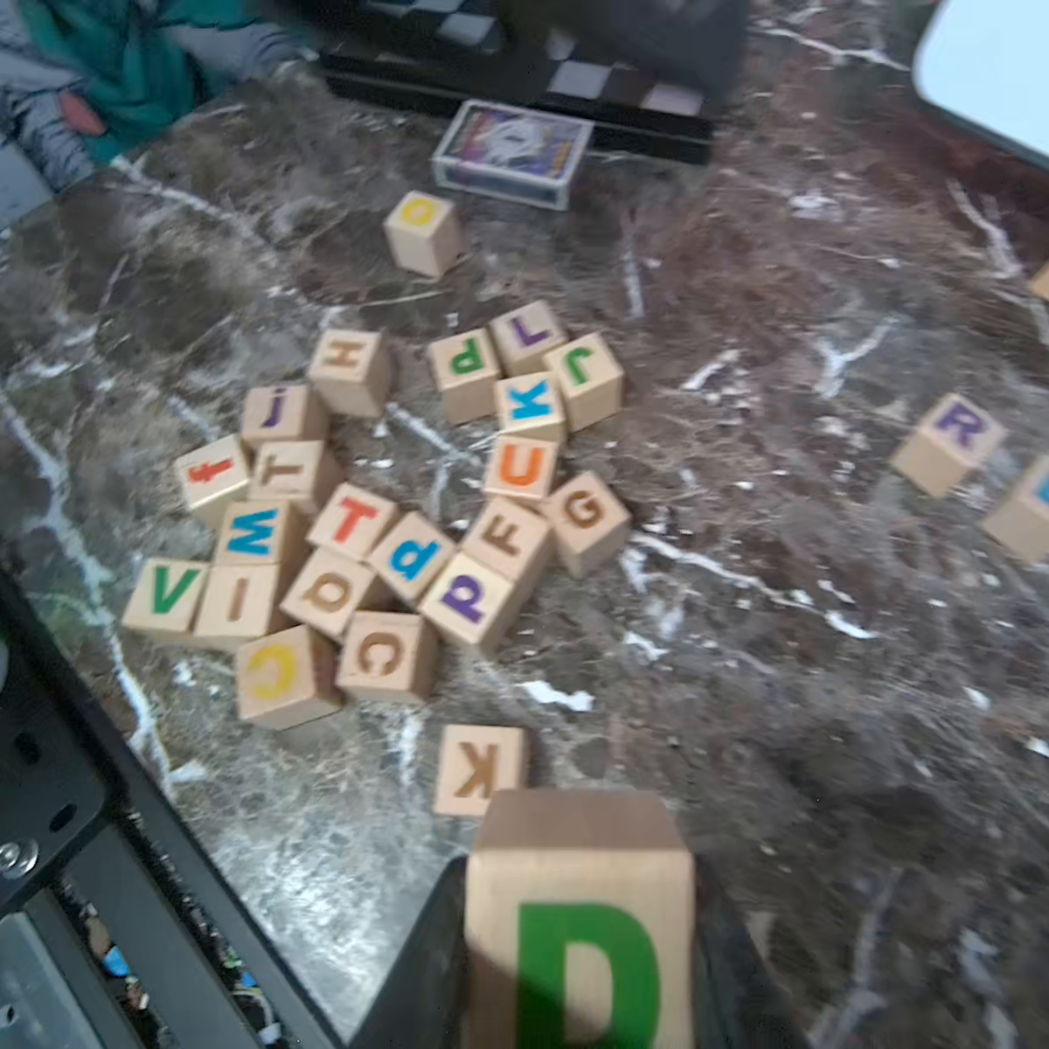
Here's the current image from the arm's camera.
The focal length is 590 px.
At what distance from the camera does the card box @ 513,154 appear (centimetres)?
It's about 37.9 cm away.
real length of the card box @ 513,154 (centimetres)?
That's around 9.5 cm.
